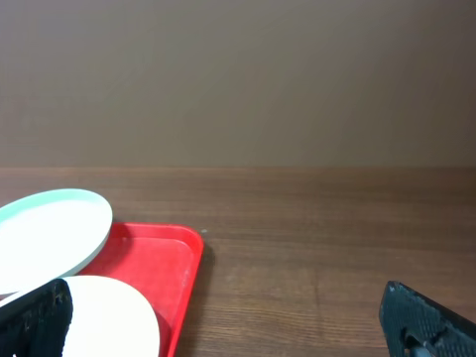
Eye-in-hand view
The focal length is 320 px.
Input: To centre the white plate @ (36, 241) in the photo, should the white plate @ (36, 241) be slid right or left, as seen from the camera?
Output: Right
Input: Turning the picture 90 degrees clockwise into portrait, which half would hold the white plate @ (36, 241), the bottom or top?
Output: Top
